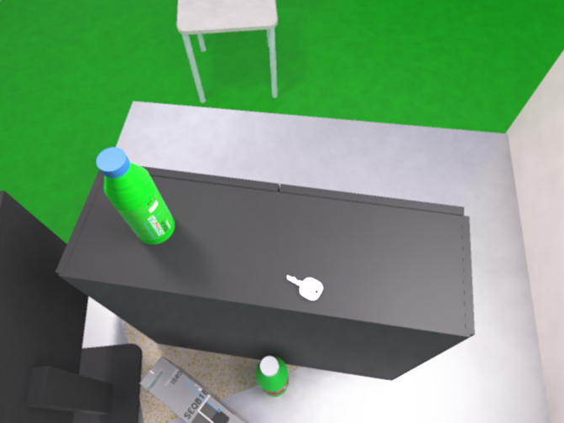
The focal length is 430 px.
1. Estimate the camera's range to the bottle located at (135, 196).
473 millimeters
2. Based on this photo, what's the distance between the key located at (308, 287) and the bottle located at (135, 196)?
232 millimeters
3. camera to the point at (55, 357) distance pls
744 millimeters
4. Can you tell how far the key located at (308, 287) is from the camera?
536 millimeters
